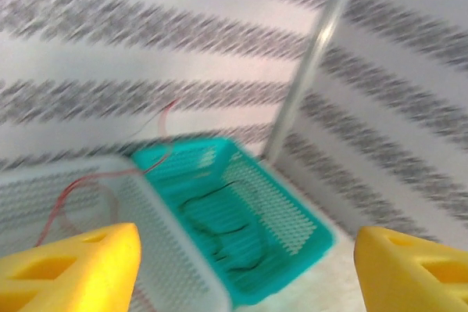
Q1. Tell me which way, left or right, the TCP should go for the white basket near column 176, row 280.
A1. Left.

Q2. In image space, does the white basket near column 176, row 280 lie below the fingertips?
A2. Yes.

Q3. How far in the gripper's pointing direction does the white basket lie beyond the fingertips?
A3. 23 centimeters.

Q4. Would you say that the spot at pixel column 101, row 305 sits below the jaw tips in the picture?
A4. Yes.

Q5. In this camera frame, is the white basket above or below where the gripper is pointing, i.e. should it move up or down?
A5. Down.

